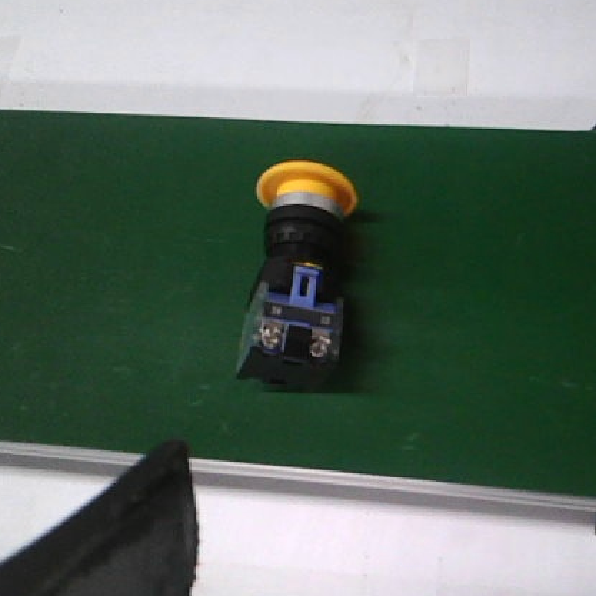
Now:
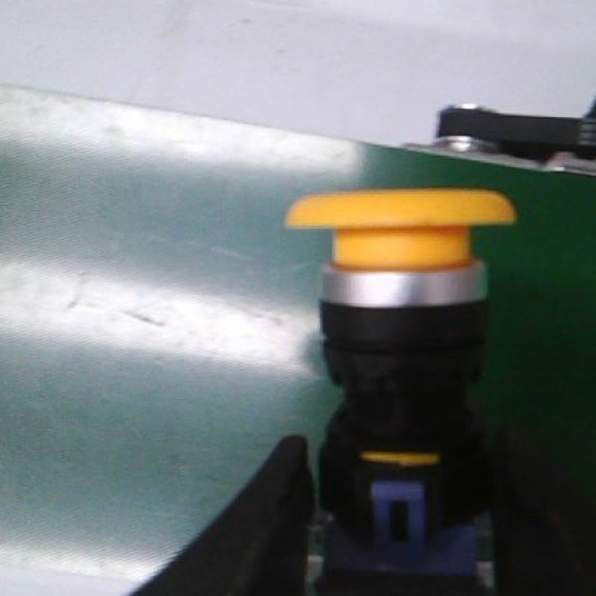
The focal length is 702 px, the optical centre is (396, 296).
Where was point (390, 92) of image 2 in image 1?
hidden
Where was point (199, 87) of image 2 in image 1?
hidden
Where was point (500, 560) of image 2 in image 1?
on the gripper
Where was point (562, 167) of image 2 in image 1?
out of view
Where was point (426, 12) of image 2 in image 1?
[560, 86]
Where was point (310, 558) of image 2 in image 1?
on the gripper
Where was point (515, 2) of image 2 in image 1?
out of view
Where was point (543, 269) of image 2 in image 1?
out of view
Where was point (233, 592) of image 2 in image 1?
on the gripper
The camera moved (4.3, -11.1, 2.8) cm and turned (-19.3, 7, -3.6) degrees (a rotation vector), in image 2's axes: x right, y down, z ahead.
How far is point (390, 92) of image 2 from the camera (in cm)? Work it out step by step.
In image 1: hidden, so can't triangulate
Depth ≈ 30.7 cm
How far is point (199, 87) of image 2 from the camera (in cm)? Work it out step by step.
In image 1: hidden, so can't triangulate
Depth ≈ 30.3 cm
